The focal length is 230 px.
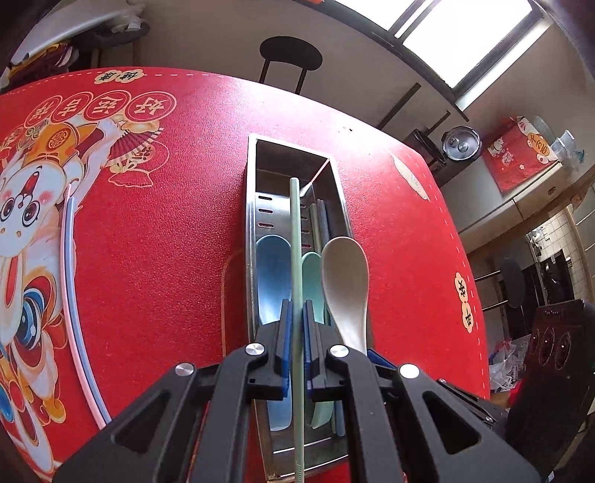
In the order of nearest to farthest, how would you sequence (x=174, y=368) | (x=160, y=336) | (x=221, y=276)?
(x=174, y=368)
(x=160, y=336)
(x=221, y=276)

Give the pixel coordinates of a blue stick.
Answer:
[69,260]

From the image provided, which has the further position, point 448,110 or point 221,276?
point 448,110

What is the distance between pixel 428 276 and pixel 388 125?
49.99 inches

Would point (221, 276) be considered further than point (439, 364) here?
No

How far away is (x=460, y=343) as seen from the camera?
10.75 inches

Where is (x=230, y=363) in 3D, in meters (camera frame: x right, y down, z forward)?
(-0.023, 0.040, 0.070)

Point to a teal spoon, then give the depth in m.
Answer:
[311, 268], 0.184 m

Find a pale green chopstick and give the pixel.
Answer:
(295,223)

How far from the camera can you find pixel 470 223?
129.9 centimetres

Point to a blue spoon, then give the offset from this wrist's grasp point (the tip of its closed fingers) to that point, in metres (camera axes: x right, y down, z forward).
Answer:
[270,260], offset (-0.019, -0.025, 0.042)

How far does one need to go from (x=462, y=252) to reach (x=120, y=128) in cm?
62.0

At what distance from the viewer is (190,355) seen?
13.7 centimetres

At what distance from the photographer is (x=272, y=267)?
0.172 meters

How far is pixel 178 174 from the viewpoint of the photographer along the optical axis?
0.194 meters

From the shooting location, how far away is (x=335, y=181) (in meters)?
0.222

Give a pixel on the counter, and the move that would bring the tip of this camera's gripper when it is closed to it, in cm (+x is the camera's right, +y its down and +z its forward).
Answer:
(167,242), offset (-10.3, -3.9, 3.4)

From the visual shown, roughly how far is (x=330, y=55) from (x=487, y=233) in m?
1.639

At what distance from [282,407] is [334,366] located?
0.084m

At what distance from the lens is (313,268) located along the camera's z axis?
0.605 ft

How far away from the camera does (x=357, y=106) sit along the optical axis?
3.546 feet

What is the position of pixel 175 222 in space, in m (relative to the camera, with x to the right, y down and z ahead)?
(-0.102, -0.021, 0.174)

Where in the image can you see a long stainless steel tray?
[253,208]
